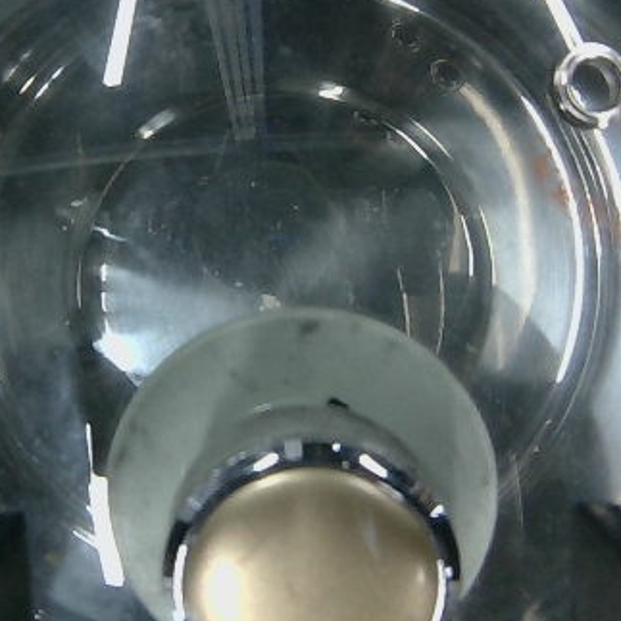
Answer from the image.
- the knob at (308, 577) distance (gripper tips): 28 millimetres
